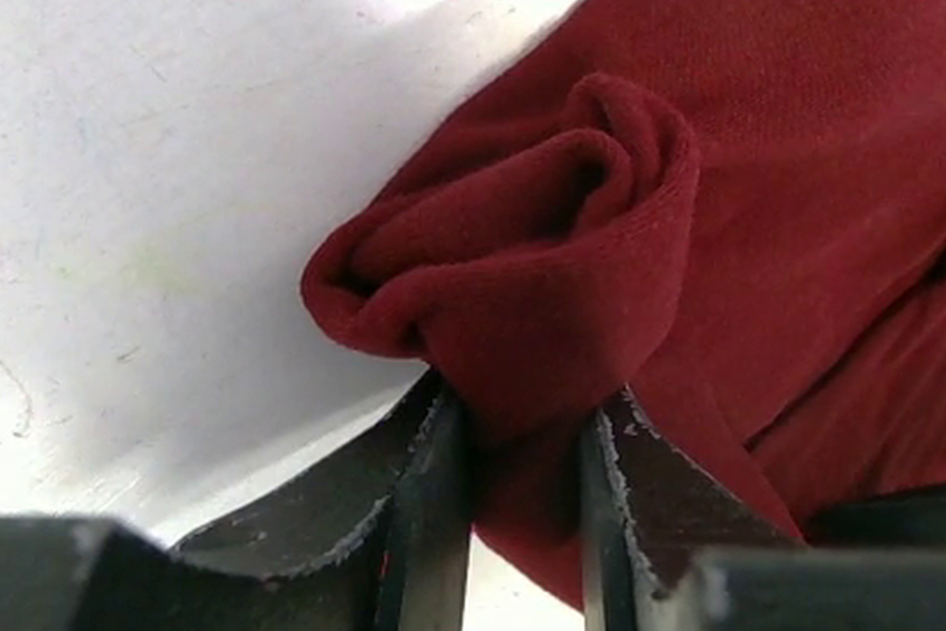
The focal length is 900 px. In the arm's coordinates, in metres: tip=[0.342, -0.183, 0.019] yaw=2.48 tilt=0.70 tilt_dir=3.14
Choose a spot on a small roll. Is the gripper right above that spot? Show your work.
Small roll: pixel (523, 249)
Spot straight below the gripper: (529, 373)
Error right in the picture ≈ -0.004 m
Error up in the picture ≈ 0.026 m
Picture right, in the arm's axes = (cos(yaw), sin(yaw)) = (cos(2.48), sin(2.48)) = (-0.789, 0.614)
Picture up, in the arm's axes = (-sin(yaw), cos(yaw)) = (-0.614, -0.789)
Move = error right × picture right + error up × picture up = -0.004 × (-0.789, 0.614) + 0.026 × (-0.614, -0.789) = (-0.013, -0.023) m
Goal = tip + move = (0.342, -0.183) + (-0.013, -0.023) = (0.329, -0.206) m
Distance to move = √((-0.013)² + (-0.023)²) = 0.026 m
Lined up (within 0.02 m)? 0.026 ≥ 0.02, so no
